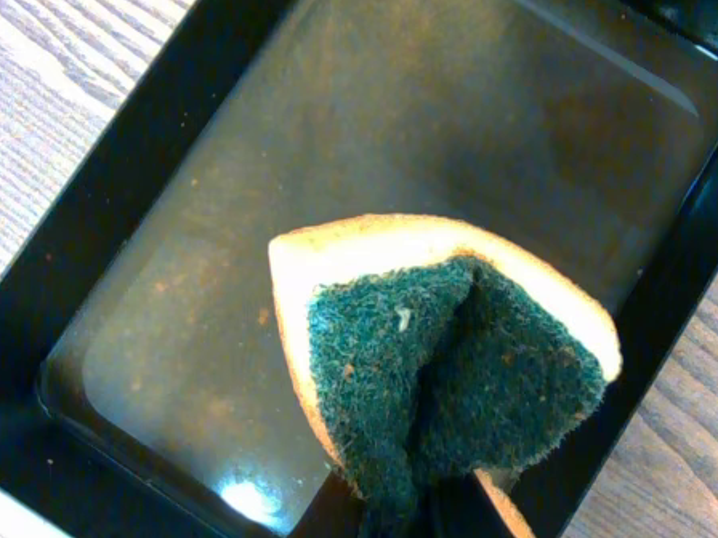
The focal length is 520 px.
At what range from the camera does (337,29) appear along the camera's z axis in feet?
0.680

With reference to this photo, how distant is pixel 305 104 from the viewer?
0.205 meters

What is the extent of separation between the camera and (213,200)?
205mm

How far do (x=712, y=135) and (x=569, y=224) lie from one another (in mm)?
67

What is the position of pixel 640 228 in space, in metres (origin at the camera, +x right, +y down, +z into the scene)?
(0.108, -0.016, 0.191)

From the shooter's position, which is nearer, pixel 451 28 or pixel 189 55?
pixel 189 55

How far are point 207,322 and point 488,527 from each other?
15.9cm

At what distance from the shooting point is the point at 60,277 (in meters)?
0.187

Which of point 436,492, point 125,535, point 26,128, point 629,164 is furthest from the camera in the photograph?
point 26,128

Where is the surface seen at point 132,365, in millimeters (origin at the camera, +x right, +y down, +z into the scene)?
(-85, 36, 202)

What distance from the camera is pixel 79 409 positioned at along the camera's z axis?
0.202 meters

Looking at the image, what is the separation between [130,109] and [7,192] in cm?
8.2

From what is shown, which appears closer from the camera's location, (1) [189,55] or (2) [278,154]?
(1) [189,55]

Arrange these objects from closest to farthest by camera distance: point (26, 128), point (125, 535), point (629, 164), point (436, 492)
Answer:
point (436, 492)
point (125, 535)
point (629, 164)
point (26, 128)

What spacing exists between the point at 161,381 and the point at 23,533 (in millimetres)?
78

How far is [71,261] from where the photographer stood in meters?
0.187

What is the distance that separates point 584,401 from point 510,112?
0.510ft

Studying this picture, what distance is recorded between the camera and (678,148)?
0.192 meters

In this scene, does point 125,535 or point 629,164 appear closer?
point 125,535

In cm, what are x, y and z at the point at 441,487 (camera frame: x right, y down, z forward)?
(1.1, 3.0, 7.0)

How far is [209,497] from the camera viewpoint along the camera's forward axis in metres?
0.196

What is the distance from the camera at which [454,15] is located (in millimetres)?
205

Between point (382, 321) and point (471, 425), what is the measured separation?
2.1 cm
